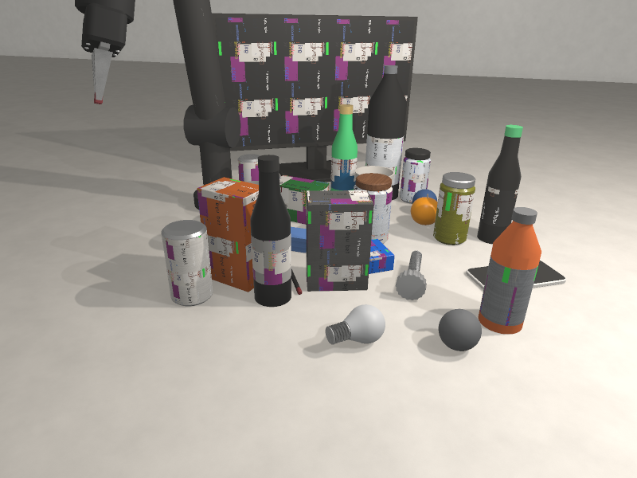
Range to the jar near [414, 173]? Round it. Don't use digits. Forty-three inches.
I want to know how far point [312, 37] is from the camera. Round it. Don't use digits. Forty-six inches.
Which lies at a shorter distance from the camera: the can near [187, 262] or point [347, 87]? The can near [187, 262].
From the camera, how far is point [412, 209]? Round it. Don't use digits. Thirty-nine inches.
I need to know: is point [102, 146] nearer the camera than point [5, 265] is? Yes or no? No.
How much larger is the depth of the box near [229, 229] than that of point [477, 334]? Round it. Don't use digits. Five inches.
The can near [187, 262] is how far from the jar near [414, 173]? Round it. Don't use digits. Twenty-four inches.
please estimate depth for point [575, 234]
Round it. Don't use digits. Thirty-nine inches.
